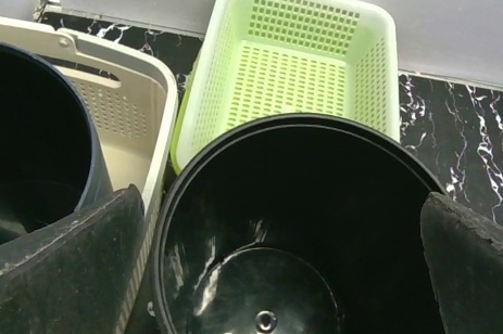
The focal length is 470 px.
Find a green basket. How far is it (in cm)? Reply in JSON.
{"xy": [296, 63], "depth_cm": 75.8}
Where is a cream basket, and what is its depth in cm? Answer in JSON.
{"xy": [133, 90], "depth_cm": 51.9}
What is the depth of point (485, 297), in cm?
10.0
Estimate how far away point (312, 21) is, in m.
0.731
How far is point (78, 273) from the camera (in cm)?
10.5
